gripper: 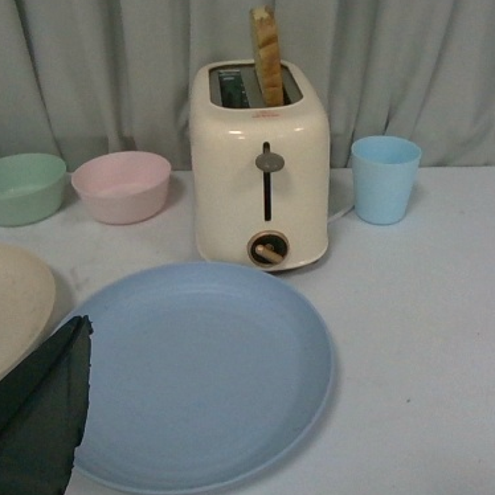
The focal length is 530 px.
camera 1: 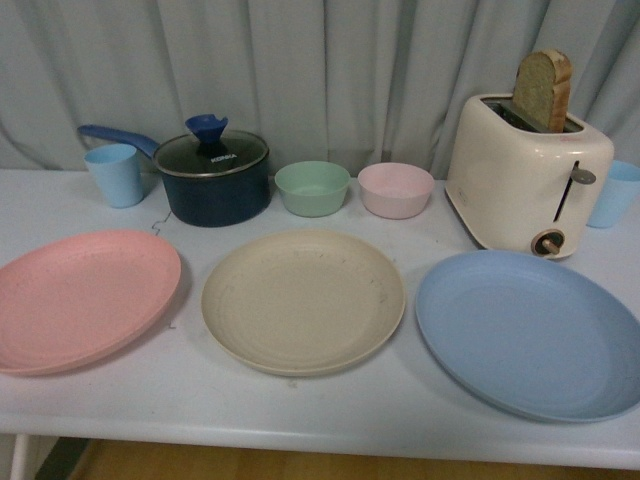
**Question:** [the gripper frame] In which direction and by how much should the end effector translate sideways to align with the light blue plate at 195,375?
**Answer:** left: 1.8 inches

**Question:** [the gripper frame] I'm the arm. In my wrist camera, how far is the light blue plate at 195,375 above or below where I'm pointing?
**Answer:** down: 10.1 inches

